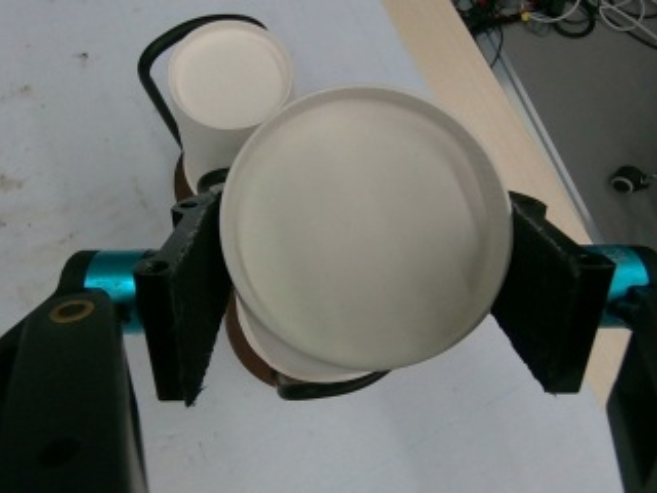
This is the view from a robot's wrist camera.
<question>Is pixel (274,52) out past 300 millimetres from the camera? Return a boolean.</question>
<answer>False</answer>
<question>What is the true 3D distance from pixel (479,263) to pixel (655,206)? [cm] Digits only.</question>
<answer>127.7</answer>
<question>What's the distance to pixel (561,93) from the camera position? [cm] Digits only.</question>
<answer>116.3</answer>
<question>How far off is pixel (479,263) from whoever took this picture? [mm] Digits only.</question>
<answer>97</answer>
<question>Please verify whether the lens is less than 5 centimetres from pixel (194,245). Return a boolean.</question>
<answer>False</answer>
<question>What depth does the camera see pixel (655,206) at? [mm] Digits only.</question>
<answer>1109</answer>
